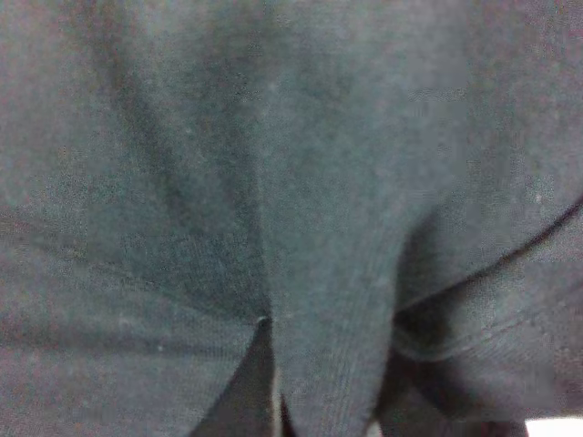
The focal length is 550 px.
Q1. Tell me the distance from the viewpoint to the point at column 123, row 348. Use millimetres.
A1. Its depth is about 118 mm.

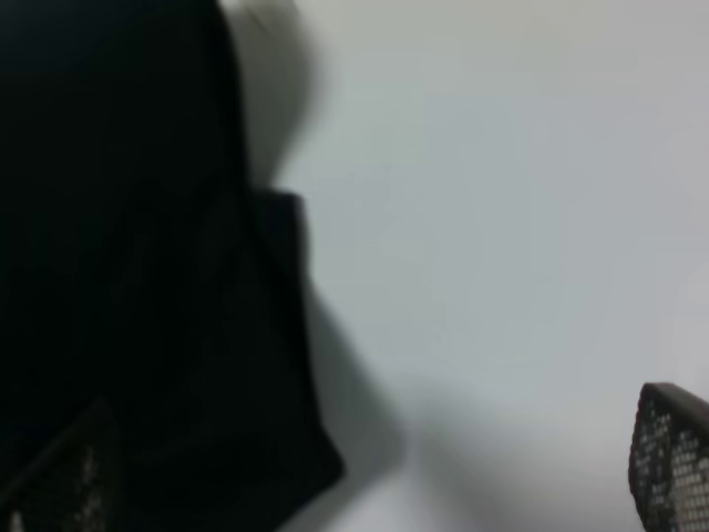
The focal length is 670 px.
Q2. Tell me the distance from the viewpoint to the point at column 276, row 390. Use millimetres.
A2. Its depth is about 212 mm.

